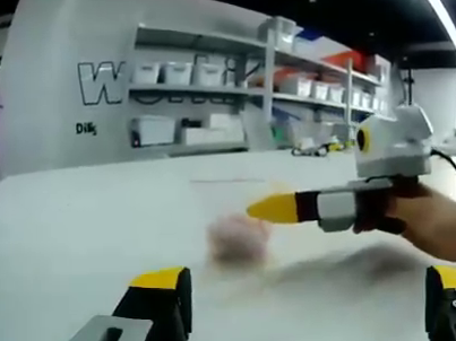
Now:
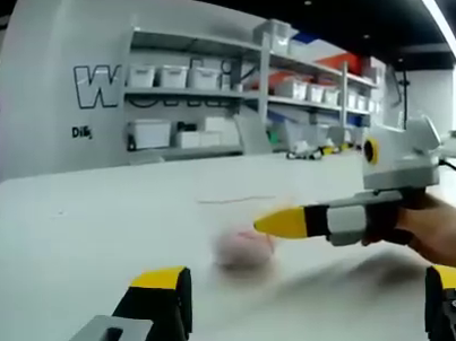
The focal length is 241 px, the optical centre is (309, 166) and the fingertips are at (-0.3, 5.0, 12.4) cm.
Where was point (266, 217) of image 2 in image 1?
[258, 202]
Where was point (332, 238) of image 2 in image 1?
[323, 224]
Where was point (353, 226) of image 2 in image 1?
[343, 212]
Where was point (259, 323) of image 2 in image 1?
[254, 310]
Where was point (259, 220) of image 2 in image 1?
[251, 206]
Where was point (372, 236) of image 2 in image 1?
[364, 224]
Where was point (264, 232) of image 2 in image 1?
[256, 217]
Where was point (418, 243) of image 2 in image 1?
[410, 232]
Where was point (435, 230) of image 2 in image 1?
[426, 219]
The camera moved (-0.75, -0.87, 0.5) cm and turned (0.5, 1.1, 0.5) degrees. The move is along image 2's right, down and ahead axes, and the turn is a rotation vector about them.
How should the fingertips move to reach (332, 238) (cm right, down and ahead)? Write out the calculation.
In image 1: (323, 224)
Lens distortion: too large to triangulate
Depth ≈ 20.8 cm
Right of the camera ≈ 2.0 cm
Down from the camera ≈ 6.5 cm
Offset = (right, down, depth) - fingertips = (2.0, 6.5, 20.8) - (-0.3, 5.0, 12.4) = (2.3, 1.5, 8.4) cm
Between the fingers? no
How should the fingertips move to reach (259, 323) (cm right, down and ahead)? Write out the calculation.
In image 1: (254, 310)
Lens distortion: too large to triangulate
Depth ≈ 16.7 cm
Right of the camera ≈ -4.2 cm
Down from the camera ≈ 13.2 cm
Offset = (right, down, depth) - fingertips = (-4.2, 13.2, 16.7) - (-0.3, 5.0, 12.4) = (-3.9, 8.2, 4.3) cm
Between the fingers? no
